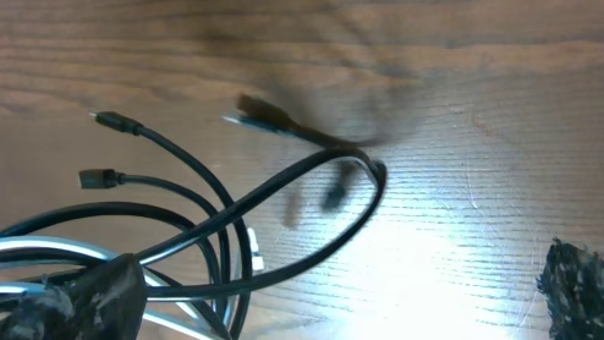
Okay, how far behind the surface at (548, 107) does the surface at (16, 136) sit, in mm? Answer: 180 millimetres.
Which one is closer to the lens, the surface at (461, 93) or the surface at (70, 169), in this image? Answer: The surface at (461, 93).
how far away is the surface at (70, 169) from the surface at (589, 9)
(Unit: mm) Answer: 420 millimetres.
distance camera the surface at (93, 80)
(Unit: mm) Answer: 342 millimetres.
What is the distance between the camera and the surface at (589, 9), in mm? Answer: 197 millimetres.
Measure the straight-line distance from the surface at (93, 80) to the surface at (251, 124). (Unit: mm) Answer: 151 millimetres.
